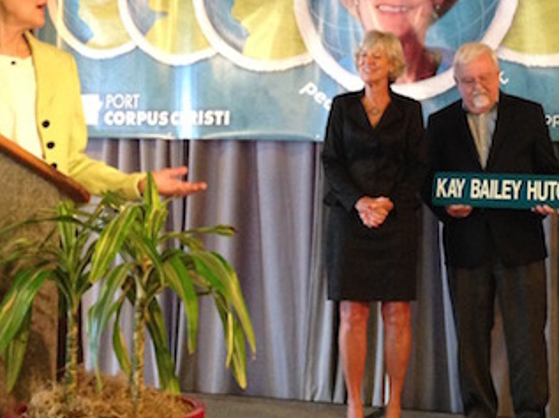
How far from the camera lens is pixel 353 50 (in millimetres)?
4880

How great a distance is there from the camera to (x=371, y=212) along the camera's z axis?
3975mm

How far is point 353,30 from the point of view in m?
4.89

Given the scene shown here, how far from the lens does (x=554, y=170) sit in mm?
4114

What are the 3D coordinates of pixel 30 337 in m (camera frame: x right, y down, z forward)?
(-0.50, 0.26, 2.21)

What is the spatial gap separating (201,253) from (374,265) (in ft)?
6.39

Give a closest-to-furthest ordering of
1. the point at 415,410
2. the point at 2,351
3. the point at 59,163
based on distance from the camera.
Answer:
the point at 2,351, the point at 59,163, the point at 415,410

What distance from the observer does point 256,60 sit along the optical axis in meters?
5.07

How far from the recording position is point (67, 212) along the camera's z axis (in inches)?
84.5

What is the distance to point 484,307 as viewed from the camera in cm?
415

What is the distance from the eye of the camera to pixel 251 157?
523cm

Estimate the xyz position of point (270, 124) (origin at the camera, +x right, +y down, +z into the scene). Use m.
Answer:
(-0.04, -0.41, 5.05)

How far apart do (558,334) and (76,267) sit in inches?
118

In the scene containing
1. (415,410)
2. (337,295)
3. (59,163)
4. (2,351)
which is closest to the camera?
(2,351)

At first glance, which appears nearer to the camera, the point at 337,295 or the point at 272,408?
the point at 337,295

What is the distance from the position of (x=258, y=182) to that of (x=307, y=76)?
595 mm

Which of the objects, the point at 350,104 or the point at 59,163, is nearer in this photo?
the point at 59,163

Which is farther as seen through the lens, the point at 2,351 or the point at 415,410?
the point at 415,410

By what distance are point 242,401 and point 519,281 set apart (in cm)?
162

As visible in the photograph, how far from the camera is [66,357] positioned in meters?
2.27

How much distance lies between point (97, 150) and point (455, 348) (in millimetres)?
2152

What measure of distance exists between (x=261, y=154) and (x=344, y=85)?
57 cm

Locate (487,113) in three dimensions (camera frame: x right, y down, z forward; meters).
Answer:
(0.84, -0.39, 4.19)
